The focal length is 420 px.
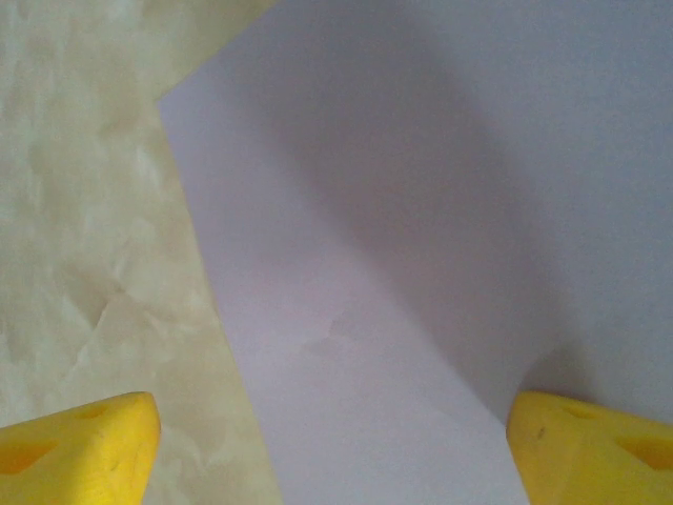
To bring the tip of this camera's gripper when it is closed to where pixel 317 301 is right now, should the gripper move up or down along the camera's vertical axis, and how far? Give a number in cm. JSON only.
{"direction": "up", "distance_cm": 2.3}

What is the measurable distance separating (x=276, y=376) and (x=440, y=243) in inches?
2.63

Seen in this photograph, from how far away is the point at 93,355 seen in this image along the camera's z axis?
0.598ft

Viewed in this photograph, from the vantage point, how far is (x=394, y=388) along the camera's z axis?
0.108 metres

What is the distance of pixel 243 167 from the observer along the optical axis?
0.125 meters

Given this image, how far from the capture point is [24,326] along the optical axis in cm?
21.3

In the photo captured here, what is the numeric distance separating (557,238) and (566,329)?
1.9 centimetres

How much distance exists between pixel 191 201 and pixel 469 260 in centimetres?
9.2

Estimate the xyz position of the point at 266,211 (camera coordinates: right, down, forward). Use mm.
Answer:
(-21, -13, 122)

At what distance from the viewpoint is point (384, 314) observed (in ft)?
0.351

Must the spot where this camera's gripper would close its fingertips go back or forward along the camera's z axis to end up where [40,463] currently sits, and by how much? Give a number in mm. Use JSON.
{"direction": "back", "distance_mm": 31}

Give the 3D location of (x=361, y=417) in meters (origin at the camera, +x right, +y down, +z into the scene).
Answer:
(0.007, 0.044, 0.115)

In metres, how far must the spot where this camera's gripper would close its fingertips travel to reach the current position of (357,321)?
0.026

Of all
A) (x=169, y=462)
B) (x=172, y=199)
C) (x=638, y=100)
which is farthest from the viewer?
(x=169, y=462)

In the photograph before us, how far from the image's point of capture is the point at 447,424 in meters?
0.102

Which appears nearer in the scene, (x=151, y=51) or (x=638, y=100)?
(x=638, y=100)

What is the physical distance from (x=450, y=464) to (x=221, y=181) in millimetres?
103

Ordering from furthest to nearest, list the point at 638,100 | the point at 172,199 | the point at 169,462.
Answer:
1. the point at 169,462
2. the point at 172,199
3. the point at 638,100

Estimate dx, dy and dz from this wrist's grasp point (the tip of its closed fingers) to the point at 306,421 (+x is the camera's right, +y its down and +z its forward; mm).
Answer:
(-10, 14, 31)

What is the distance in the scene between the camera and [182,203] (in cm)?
14.0

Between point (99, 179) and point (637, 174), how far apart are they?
0.574 ft

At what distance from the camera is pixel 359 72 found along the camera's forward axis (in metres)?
0.102

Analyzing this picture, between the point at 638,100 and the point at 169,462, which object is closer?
the point at 638,100

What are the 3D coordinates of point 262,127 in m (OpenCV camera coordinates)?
(-0.021, -0.037, 0.119)

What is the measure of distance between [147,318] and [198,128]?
7.5 cm

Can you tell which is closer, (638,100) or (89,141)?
(638,100)

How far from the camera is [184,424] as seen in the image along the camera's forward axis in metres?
0.155
